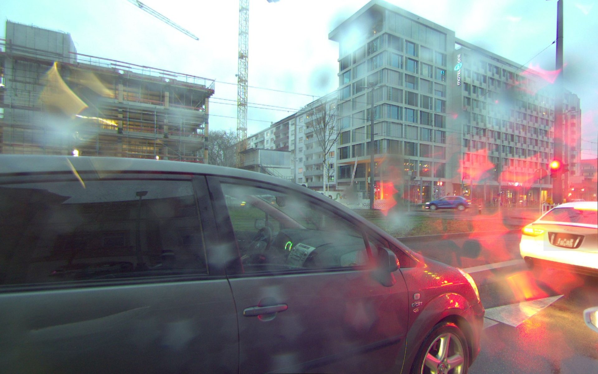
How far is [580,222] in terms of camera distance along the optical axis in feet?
16.5

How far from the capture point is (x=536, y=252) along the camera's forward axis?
17.7 feet

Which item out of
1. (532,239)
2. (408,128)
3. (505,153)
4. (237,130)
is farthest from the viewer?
(505,153)

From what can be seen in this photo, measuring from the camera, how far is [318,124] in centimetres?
1192

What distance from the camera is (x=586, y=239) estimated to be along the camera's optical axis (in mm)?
4905

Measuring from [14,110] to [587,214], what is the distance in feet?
156

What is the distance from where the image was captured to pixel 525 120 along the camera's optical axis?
76.7m

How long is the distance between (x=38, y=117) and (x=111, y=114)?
31.0 feet

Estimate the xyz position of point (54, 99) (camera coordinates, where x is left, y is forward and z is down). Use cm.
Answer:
(2877, 3580, -1006)

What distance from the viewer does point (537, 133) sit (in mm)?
79614

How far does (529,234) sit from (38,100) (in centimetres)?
4639

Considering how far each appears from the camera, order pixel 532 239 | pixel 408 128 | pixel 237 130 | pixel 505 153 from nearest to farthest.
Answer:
pixel 532 239
pixel 408 128
pixel 237 130
pixel 505 153

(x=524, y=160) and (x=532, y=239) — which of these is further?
(x=524, y=160)

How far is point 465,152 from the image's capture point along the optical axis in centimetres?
6508

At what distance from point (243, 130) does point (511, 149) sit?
63020mm

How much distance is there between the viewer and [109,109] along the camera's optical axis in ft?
136

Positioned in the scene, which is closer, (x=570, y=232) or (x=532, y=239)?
(x=570, y=232)

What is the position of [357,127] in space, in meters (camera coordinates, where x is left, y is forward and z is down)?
(-11.37, 61.67, -12.00)

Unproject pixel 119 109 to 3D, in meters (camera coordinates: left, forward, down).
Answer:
(23.13, 39.07, -9.76)

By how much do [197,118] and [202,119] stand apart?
3.02 meters

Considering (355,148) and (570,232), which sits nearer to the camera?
(570,232)

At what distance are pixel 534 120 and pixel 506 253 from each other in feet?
307

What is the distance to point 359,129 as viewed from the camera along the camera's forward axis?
61036 millimetres
